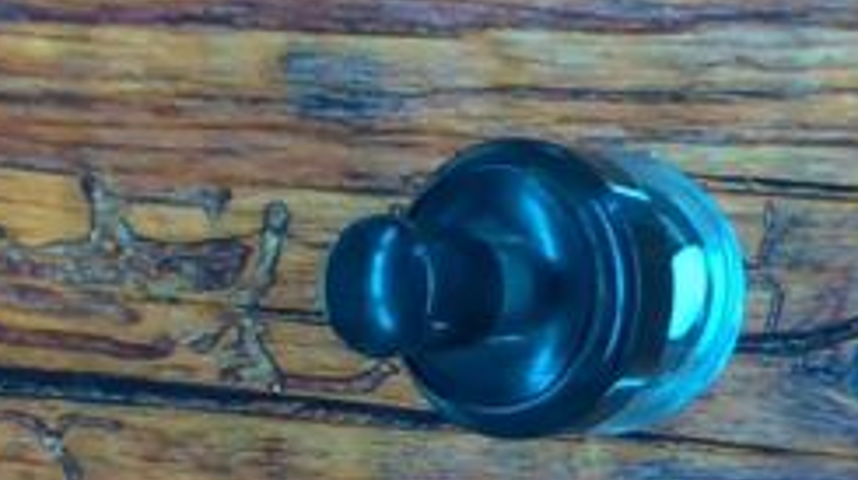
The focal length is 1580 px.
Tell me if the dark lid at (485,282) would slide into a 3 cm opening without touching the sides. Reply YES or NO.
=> NO
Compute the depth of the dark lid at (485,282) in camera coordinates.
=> 12.5 in
